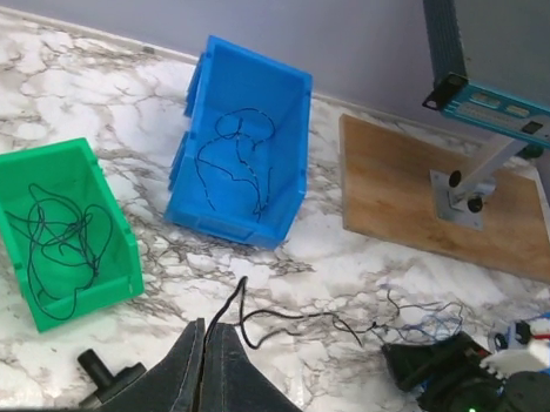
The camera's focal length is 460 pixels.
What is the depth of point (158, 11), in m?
0.657
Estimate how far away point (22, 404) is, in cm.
46.4
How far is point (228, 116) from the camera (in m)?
0.692
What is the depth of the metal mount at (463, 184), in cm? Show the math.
Physical size ≈ 13.8 cm
Edge pixels: (446, 219), (486, 142)
Size in the image = √((486 - 446)² + (219 - 142)²) = 87 px
Distance from the camera = focal length × physical size / size in the image = 460 × 13.8 / 87 = 73.0 cm
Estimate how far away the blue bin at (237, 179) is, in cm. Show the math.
Physical size ≈ 25.0 cm
Edge pixels: (226, 238), (264, 58)
Size in the image = √((264 - 226)² + (238 - 58)²) = 184 px
Distance from the camera = focal length × physical size / size in the image = 460 × 25.0 / 184 = 62.5 cm
